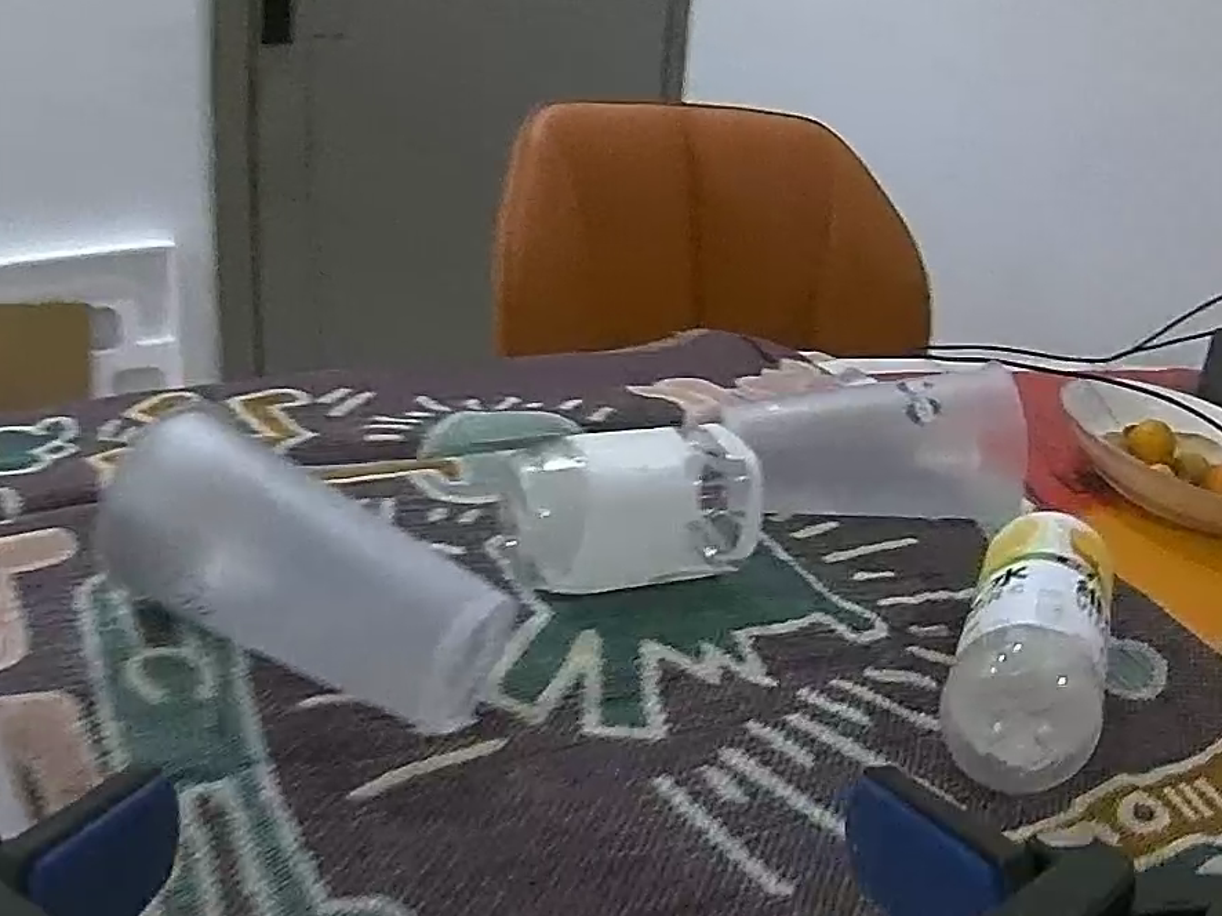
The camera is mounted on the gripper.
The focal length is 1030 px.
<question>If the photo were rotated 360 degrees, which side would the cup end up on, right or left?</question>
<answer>Left.</answer>
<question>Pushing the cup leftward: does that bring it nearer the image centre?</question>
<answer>No.</answer>
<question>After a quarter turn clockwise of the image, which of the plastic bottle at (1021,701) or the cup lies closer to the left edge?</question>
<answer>The plastic bottle.</answer>
